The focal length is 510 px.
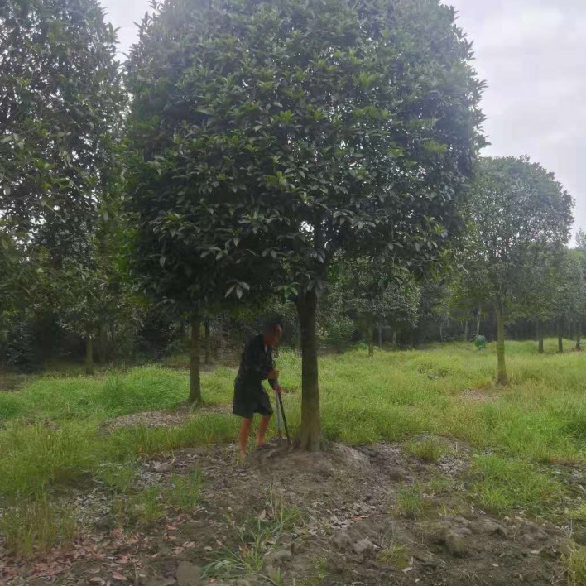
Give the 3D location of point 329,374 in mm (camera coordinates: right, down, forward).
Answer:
(1064, 2407, 15158)

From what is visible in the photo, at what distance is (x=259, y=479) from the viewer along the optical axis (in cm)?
531

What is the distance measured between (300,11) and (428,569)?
5.15m

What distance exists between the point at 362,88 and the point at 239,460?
14.2ft

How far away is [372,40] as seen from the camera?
214 inches

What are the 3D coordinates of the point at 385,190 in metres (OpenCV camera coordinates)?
(0.86, -0.95, 4.79)

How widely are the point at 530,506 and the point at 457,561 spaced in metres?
1.39

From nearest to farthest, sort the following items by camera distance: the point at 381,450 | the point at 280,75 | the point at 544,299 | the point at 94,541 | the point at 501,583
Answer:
the point at 501,583 → the point at 94,541 → the point at 280,75 → the point at 381,450 → the point at 544,299

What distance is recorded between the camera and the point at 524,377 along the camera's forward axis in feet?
43.3

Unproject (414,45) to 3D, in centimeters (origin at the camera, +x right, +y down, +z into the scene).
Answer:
(126, -256, 533)

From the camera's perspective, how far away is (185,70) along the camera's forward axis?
5.03m

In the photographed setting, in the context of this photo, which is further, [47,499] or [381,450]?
[381,450]

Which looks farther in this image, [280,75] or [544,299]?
[544,299]

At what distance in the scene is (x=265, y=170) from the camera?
4.68 meters

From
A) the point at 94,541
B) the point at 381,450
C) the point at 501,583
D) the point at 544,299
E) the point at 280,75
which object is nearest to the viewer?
the point at 501,583

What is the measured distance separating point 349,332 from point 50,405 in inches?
834

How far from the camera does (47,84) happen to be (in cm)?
494

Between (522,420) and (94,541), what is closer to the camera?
(94,541)

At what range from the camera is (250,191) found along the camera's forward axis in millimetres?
4674

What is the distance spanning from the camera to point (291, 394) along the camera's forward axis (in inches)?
461

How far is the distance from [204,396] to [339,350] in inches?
761

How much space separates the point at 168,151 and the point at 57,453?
11.0 ft

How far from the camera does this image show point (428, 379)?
14.0 m
